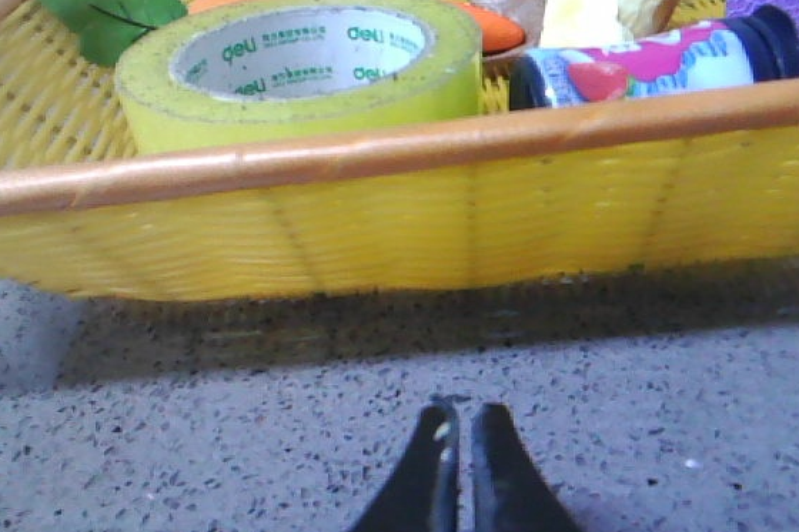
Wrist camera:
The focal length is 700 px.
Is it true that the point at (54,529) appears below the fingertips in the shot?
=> yes
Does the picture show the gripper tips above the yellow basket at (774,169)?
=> no
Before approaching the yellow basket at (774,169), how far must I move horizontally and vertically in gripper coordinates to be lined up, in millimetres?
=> right 69; up 37
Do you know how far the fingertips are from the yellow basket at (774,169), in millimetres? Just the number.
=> 94
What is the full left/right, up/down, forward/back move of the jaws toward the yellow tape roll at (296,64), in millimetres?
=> left 58; up 49; forward 172
